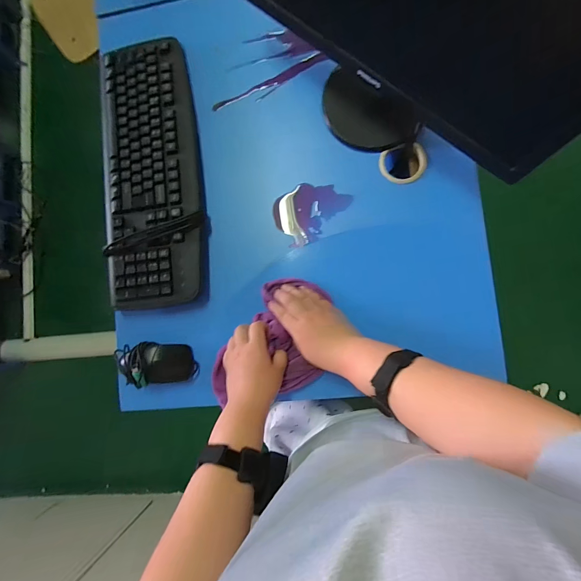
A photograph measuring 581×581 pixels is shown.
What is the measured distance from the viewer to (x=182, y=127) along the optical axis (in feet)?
1.716

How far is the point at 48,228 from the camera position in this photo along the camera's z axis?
56.93 inches

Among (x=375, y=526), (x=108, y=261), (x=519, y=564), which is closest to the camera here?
(x=519, y=564)

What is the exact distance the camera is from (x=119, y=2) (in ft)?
1.867

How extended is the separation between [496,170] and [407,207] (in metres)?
0.128

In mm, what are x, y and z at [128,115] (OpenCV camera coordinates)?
(-269, -290, 531)

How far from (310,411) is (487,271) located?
1.205 ft

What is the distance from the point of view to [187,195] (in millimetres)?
509

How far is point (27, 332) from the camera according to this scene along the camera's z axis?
137.5 cm

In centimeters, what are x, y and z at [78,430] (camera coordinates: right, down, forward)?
(-106.2, 70.4, 160.9)

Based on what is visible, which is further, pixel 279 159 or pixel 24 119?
pixel 24 119

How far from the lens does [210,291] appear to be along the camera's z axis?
0.527 m

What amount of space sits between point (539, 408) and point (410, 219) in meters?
0.327

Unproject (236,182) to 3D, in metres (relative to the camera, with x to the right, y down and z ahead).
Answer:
(-0.090, -0.182, 0.539)

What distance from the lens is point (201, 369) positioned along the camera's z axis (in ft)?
1.719

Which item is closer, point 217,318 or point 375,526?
point 375,526

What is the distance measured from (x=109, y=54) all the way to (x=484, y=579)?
783 mm

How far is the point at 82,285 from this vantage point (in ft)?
5.188

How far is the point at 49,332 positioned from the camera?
57.35 inches

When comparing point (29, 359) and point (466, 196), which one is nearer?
point (466, 196)

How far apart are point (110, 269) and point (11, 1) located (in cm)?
181.1

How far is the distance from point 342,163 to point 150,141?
0.315 metres

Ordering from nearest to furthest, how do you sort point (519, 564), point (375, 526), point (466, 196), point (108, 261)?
point (519, 564), point (375, 526), point (466, 196), point (108, 261)
